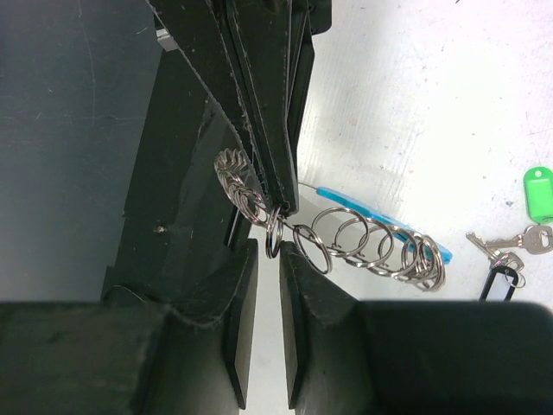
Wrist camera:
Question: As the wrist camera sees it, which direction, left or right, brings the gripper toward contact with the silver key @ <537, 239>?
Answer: right

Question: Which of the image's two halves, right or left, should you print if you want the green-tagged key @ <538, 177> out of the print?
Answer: left

